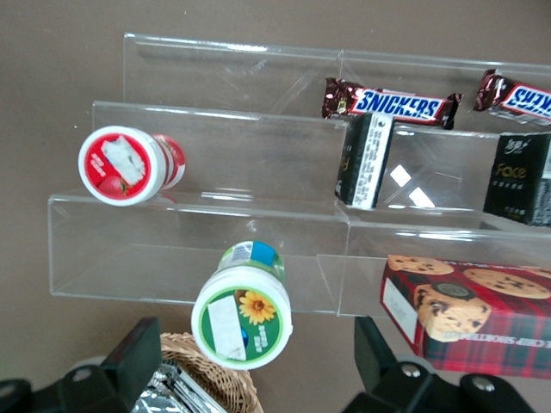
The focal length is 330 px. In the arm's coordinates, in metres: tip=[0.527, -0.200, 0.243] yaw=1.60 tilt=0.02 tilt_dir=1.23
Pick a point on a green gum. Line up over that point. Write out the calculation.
Green gum: at (244, 322)
Spot straight below the gripper: (260, 301)
Offset right in the image ~ -0.009 m
Offset up in the image ~ -0.012 m
Image right, in the arm's axes = (cos(yaw), sin(yaw)) = (cos(1.60), sin(1.60)) = (-0.029, 1.000)
Image up, in the arm's axes = (-sin(yaw), cos(yaw)) = (-1.000, -0.029)
Move = offset right * image right + offset up * image up = -0.009 * (-0.029, 1.000) + (-0.012) * (-1.000, -0.029) = (0.012, -0.009) m
Goal = tip + move = (0.527, -0.200) + (0.012, -0.009) = (0.539, -0.209) m
Distance to move = sqrt(0.012**2 + (-0.009)**2) = 0.015 m
Lined up already (within 0.02 m)? 0.015 < 0.02, so yes
